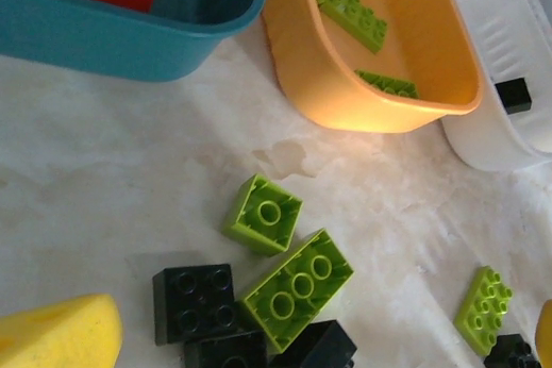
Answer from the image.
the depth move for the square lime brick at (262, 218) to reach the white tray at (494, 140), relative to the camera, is farther
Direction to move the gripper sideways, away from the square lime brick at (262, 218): right.
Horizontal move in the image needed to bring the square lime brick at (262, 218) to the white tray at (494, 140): right.
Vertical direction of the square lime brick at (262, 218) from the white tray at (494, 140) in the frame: down
